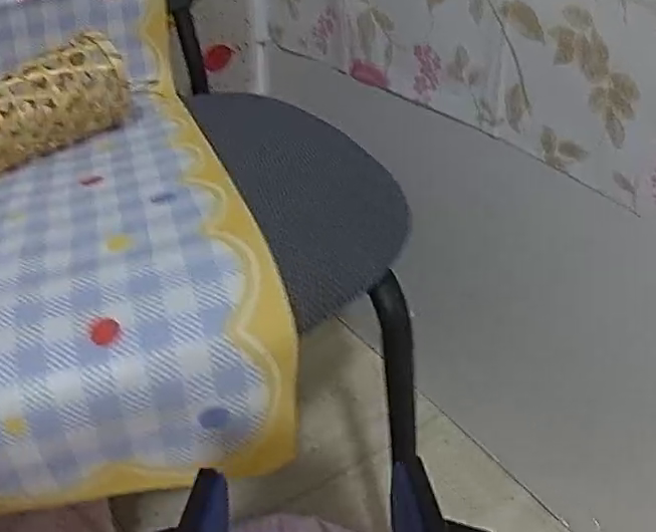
[request] Tell me the distance between the camera and the point at (x=465, y=154).
(A) 64.1 centimetres (B) 213.0 centimetres (C) 142.7 centimetres (D) 95.7 centimetres
[reply] A
[request] Depth ordering question: the point at (x=279, y=383) in front of the point at (x=12, y=202) relative to the camera?
(A) No (B) Yes
[reply] B
[request] Calculate the distance from the point at (x=13, y=188) to the point at (x=615, y=494).
(A) 241.5 centimetres (B) 124.8 centimetres (C) 64.5 centimetres (D) 33.3 centimetres
[reply] C
[request] the point at (x=492, y=272) vs the point at (x=13, y=188), which is further away
(A) the point at (x=13, y=188) (B) the point at (x=492, y=272)
[reply] B
[request] What's the z-distance of the point at (x=470, y=514) from the camera?
(A) 70.0 centimetres (B) 148.1 centimetres
[reply] A
[request] How much distance separates the camera from the point at (x=615, y=494)?
(A) 31.5 centimetres (B) 109.9 centimetres (C) 58.8 centimetres
[reply] C
